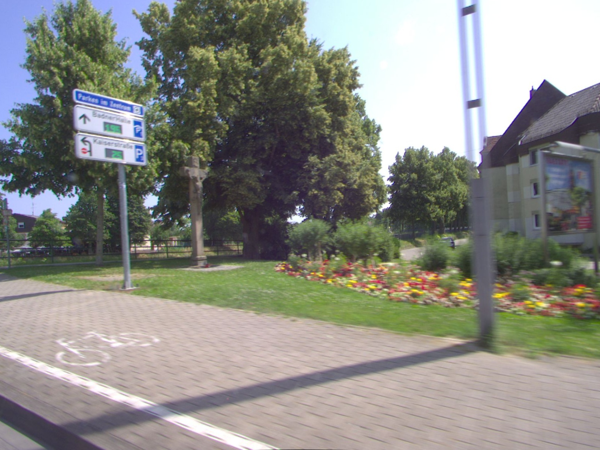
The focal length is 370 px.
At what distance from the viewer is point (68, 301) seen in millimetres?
6825

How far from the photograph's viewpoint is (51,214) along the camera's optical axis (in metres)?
79.6

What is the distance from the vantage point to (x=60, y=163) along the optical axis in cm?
1259

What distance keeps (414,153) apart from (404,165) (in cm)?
252

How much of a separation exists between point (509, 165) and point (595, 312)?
3776 cm

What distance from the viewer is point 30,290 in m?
7.94

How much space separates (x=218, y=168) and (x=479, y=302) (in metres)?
15.3

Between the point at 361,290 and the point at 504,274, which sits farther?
the point at 504,274

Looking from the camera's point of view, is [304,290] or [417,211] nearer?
[304,290]

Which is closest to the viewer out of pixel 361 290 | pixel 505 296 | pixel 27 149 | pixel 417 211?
pixel 505 296

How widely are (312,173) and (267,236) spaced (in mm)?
6143

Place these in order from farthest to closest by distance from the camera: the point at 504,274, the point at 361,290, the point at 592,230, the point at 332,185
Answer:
the point at 332,185 → the point at 592,230 → the point at 504,274 → the point at 361,290

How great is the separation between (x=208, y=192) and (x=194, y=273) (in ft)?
27.8

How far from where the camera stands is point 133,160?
27.8 feet

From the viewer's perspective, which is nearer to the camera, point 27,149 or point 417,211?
point 27,149

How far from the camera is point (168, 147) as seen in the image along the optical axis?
570 inches

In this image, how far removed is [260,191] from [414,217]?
3957 cm

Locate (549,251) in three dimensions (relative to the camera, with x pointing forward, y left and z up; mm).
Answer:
(8726, -5923, -595)

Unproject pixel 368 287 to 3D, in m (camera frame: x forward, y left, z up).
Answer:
(7.64, -1.43, -1.24)

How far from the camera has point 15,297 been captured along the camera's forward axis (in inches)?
287

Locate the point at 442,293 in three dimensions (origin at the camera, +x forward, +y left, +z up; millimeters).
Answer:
(6917, -2681, -1239)

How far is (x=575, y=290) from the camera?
21.8 feet

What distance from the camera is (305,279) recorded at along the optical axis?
9.38 metres
